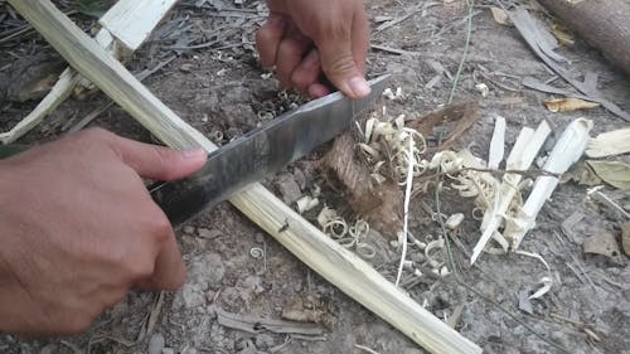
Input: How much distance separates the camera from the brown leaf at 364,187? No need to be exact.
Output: 0.86 m
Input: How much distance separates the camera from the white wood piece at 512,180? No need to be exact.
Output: 0.89 m
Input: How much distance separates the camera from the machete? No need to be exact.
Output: 0.85 m
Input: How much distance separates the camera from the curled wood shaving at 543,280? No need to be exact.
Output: 0.84 m
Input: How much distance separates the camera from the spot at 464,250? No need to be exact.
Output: 0.87 m
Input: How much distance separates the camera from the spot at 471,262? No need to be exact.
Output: 0.85 m
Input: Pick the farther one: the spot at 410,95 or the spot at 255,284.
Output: the spot at 410,95
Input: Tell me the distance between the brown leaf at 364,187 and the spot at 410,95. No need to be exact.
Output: 0.18 m
